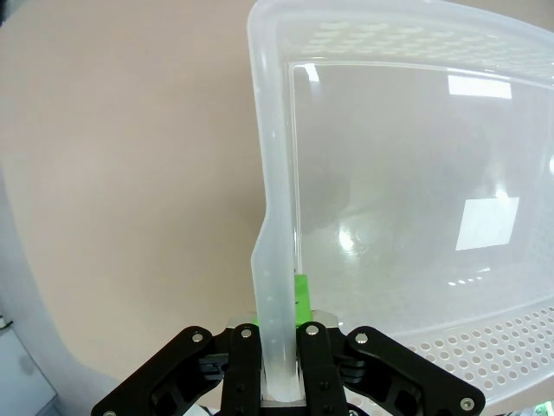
- Seen from the camera, which is farther off, the point at x=86, y=194 or the point at x=333, y=74?
= point at x=86, y=194
- Seen from the camera, which is farther off, the point at x=10, y=166 or the point at x=258, y=189?
= point at x=10, y=166
- Seen from the camera, which is farther off, the point at x=335, y=234 or the point at x=119, y=192?
= point at x=119, y=192
- I'd like the distance from the camera to the point at x=411, y=279. In mm, please. Just the number.
= 241
